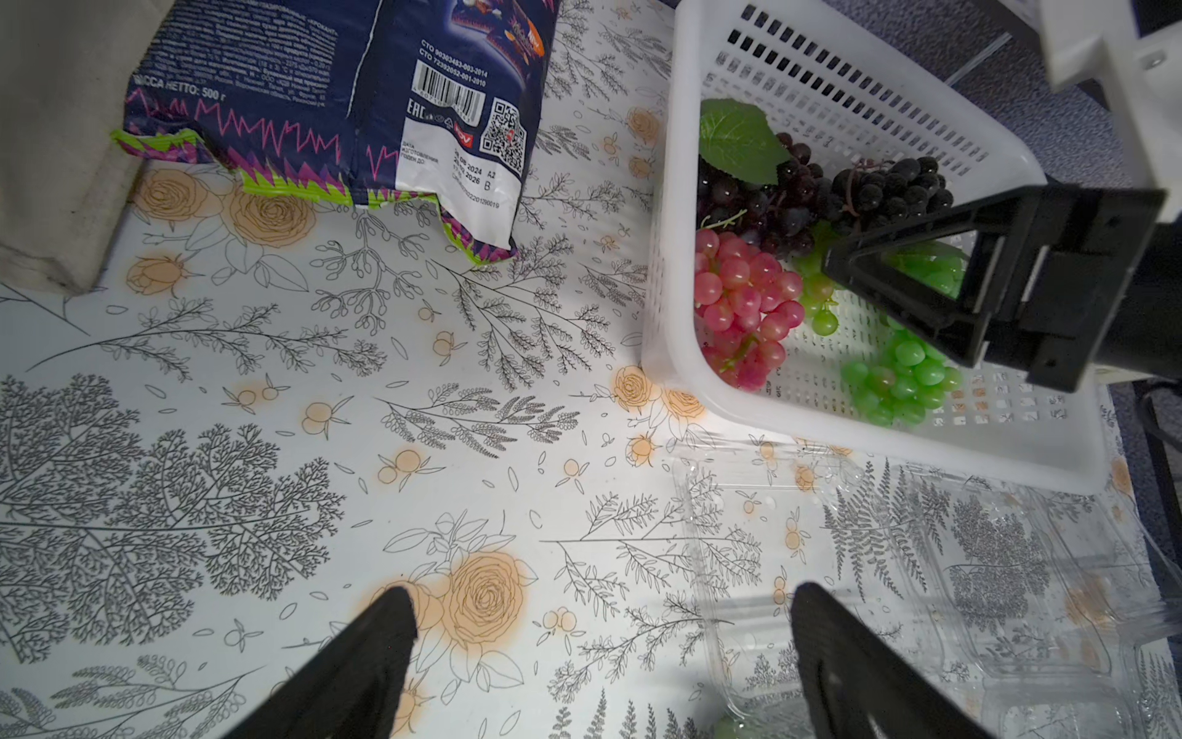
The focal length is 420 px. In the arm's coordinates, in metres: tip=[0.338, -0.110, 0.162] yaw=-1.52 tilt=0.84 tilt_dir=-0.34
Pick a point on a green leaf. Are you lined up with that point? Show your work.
Green leaf: at (740, 147)
Going straight down, the gripper lands at: (490, 541)
Gap right in the image ≈ 0.132 m
Gap up in the image ≈ 0.226 m
Image right, in the arm's axes = (cos(yaw), sin(yaw)) = (cos(-1.52), sin(-1.52)) = (0.051, -0.999)
Image up, in the arm's axes = (-sin(yaw), cos(yaw)) = (0.999, 0.051)
Move = gap right · image right + gap up · image up = 0.132 · (0.051, -0.999) + 0.226 · (0.999, 0.051) = (0.233, -0.120) m
Goal = tip + move = (0.338, -0.110) + (0.233, -0.120) = (0.571, -0.230) m
Length of the move = √(0.233² + (-0.120)²) = 0.262 m
Lined up (within 0.02 m)? 0.262 ≥ 0.02, so no
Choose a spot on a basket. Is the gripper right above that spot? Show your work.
Basket: at (782, 55)
Going straight down, the gripper lands at: (490, 541)
Gap right in the image ≈ 0.158 m
Gap up in the image ≈ 0.290 m
Image right, in the arm's axes = (cos(yaw), sin(yaw)) = (cos(-1.52), sin(-1.52)) = (0.051, -0.999)
Image up, in the arm's axes = (-sin(yaw), cos(yaw)) = (0.999, 0.051)
Move = gap right · image right + gap up · image up = 0.158 · (0.051, -0.999) + 0.290 · (0.999, 0.051) = (0.298, -0.143) m
Goal = tip + move = (0.338, -0.110) + (0.298, -0.143) = (0.636, -0.253) m
Length of the move = √(0.298² + (-0.143)²) = 0.331 m
Lined up (within 0.02 m)? 0.331 ≥ 0.02, so no
